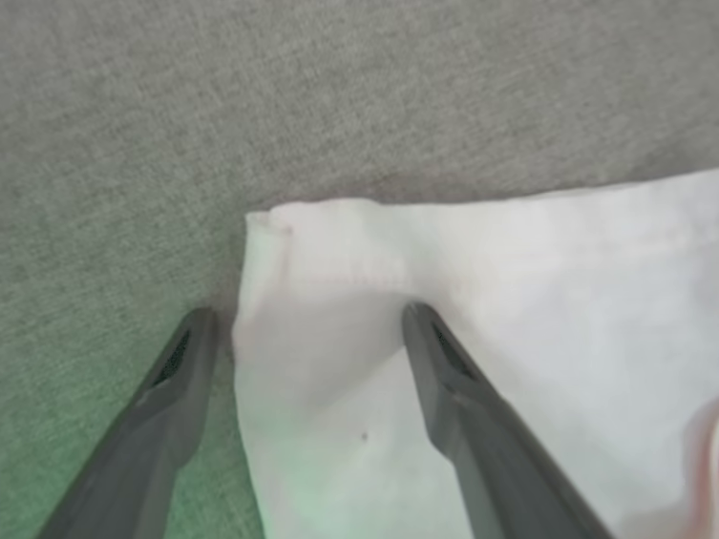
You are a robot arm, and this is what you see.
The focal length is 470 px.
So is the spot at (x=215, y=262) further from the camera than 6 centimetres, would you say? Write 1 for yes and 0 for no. 1
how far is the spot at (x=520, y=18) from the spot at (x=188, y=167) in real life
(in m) 0.108 metres
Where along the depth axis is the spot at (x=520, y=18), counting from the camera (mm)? 142 millimetres
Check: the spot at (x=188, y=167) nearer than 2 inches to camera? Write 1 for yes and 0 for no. 0
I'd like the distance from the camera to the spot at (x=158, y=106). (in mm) 114 millimetres
